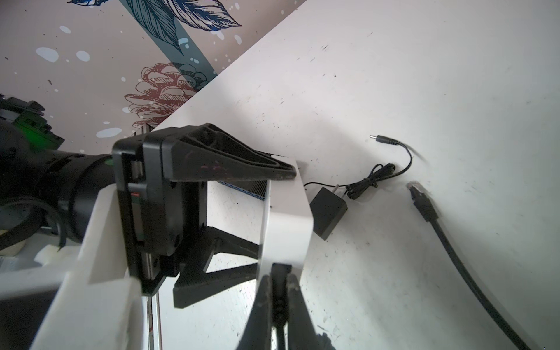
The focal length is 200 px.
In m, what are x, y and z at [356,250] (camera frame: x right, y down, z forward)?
(0.088, 0.084, 0.224)

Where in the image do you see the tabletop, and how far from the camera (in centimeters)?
(424, 90), 28.3 centimeters

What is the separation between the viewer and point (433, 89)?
0.277 m

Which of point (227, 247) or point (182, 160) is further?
point (227, 247)

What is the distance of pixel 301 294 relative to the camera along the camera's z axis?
0.258ft

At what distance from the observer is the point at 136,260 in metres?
0.125

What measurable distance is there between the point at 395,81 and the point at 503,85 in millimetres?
120

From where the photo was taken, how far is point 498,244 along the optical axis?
179mm

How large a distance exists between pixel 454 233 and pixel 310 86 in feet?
1.015

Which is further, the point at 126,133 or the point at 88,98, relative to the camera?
the point at 126,133

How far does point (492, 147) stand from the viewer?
0.217m

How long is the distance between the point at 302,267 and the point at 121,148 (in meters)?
0.113

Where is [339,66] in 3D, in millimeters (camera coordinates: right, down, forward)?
(118, -191, 381)

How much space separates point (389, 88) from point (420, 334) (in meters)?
0.294

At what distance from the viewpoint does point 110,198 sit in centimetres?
10.5

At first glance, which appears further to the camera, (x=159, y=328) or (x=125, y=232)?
(x=159, y=328)

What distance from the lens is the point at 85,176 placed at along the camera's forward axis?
12.7 cm

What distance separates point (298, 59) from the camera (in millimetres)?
447
